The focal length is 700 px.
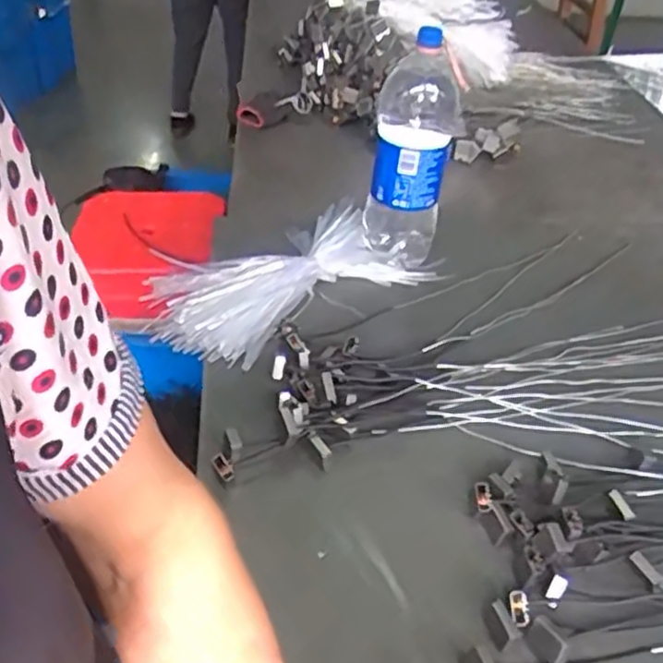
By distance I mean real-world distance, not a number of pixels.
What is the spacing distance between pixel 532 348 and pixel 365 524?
14.72 inches

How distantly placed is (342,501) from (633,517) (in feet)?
0.92

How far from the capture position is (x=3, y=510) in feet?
0.81

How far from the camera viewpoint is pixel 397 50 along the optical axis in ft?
4.52

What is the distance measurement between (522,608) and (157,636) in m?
0.34

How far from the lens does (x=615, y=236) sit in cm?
125.2

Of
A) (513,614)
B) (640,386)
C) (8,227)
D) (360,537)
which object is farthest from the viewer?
(640,386)

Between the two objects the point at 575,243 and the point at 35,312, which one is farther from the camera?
the point at 575,243

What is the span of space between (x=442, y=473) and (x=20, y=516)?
0.55 meters

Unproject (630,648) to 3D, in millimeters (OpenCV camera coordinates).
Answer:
(252, 267, 592)

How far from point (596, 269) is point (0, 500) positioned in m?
1.10

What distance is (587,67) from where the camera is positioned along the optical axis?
2.06 m

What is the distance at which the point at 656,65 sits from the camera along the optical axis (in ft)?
6.40

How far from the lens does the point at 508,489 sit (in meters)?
0.70

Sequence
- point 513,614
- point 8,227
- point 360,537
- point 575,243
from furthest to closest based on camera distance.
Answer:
point 575,243, point 360,537, point 513,614, point 8,227

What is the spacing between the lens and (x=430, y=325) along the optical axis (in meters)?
0.97

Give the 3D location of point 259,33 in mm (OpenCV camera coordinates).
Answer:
(-219, -911, 2150)

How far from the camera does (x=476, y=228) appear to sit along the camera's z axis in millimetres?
1313

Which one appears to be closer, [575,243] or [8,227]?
[8,227]

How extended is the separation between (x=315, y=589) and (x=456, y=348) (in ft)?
1.25

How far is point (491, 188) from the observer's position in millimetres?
1343

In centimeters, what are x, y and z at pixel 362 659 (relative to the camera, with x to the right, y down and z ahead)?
(2.6, 27.3, 58.5)
